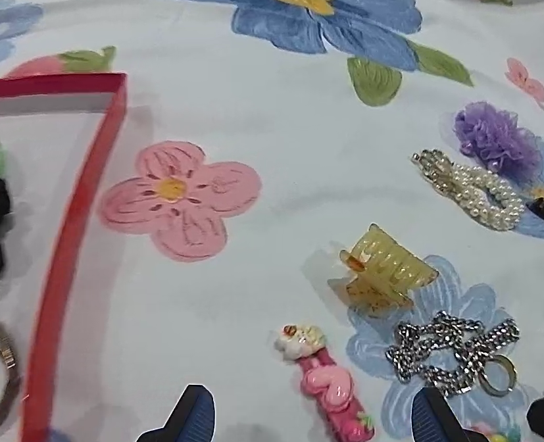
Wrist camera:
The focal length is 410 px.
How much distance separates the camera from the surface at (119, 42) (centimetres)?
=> Around 27.1 cm.
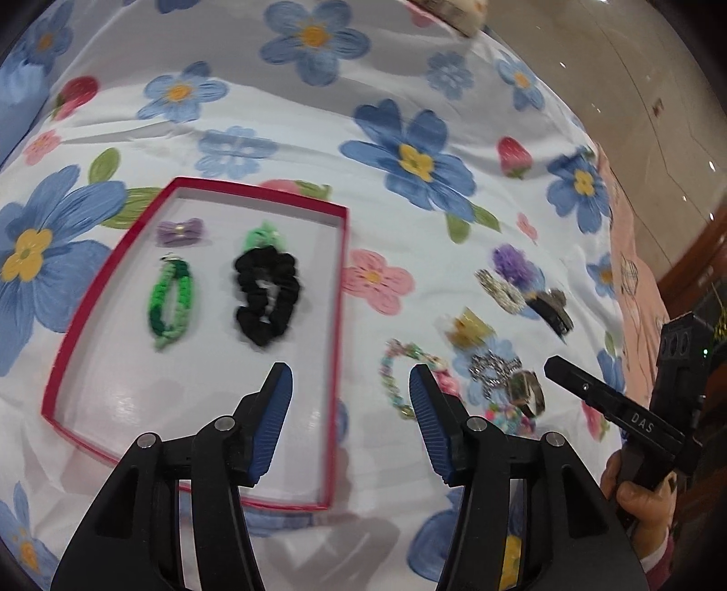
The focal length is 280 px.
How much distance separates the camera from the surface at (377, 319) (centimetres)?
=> Around 26.2 cm.
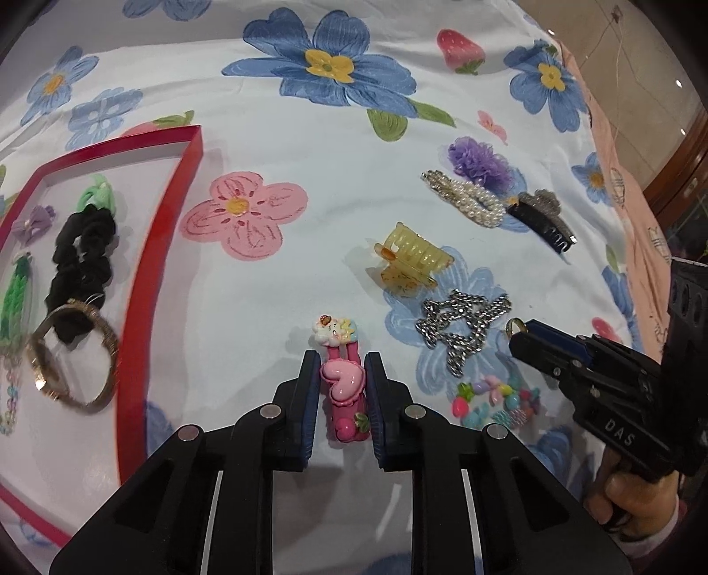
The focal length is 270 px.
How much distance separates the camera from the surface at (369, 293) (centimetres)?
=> Around 15.9 cm.
